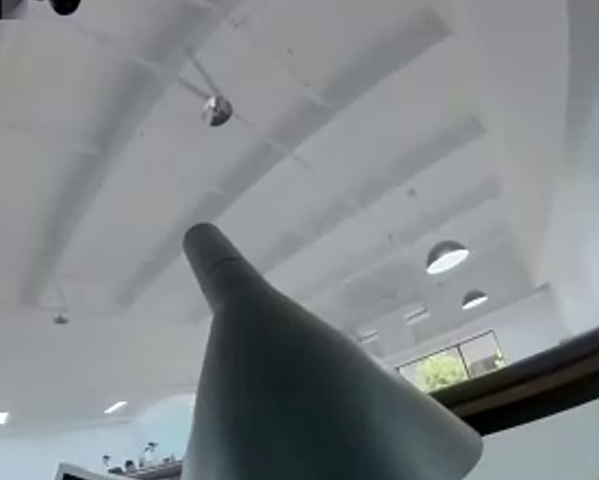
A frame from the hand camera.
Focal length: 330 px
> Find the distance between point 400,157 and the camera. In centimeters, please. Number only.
435.0
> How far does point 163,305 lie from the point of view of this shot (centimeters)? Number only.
527.0
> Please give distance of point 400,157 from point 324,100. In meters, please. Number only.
1.413
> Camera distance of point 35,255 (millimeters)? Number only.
3361
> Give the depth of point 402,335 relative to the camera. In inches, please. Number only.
249.5
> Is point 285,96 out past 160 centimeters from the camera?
Yes.
